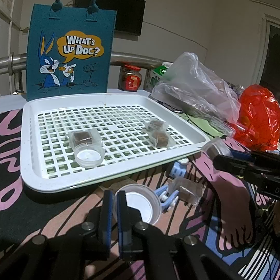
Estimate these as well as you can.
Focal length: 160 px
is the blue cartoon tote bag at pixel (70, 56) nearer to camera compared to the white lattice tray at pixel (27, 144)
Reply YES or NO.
NO

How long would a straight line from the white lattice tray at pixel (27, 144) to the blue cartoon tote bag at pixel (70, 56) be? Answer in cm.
about 35.5 cm

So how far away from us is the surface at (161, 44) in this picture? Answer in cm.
about 189.7 cm

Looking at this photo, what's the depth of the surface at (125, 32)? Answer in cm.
about 150.6 cm

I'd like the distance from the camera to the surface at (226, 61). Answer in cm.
about 214.7 cm

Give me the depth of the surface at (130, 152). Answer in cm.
about 24.5 cm

